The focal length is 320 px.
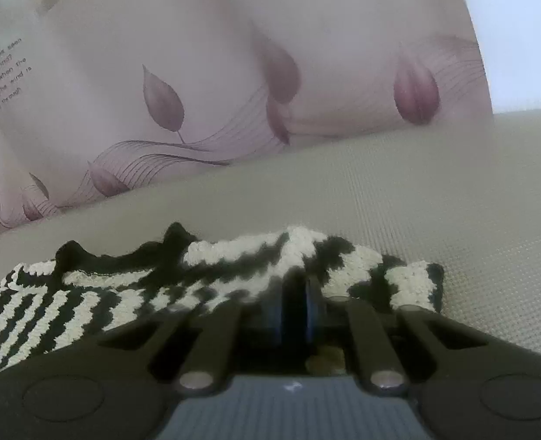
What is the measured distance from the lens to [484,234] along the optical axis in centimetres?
17.7

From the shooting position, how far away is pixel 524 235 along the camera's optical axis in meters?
0.161

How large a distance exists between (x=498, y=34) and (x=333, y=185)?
0.890 feet

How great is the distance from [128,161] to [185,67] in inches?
6.52

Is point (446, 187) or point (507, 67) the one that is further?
point (507, 67)

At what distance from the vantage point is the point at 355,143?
13.44 inches

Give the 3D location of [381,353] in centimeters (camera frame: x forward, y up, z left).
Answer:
(6.3, -2.9, -2.4)

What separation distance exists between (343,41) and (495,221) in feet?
0.740

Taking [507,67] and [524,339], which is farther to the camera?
[507,67]

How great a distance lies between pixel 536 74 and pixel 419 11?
17.8 centimetres

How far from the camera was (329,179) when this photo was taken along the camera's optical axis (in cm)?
29.9

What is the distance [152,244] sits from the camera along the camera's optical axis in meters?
0.283

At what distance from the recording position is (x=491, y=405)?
41 millimetres

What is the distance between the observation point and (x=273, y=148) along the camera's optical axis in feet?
1.299

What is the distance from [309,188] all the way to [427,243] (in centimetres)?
13.0

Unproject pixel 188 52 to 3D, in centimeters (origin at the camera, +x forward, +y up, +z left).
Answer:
(33.5, 19.4, 9.8)

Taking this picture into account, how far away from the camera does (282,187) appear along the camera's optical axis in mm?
314

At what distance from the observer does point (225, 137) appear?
397 millimetres

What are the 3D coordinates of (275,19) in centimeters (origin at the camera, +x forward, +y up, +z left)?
(27.4, 19.4, -0.2)

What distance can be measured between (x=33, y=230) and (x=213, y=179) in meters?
0.397

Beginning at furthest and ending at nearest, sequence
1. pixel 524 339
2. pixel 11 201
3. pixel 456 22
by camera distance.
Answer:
pixel 11 201
pixel 456 22
pixel 524 339

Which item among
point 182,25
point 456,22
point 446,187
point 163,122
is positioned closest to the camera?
point 446,187

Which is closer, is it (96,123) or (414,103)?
(414,103)
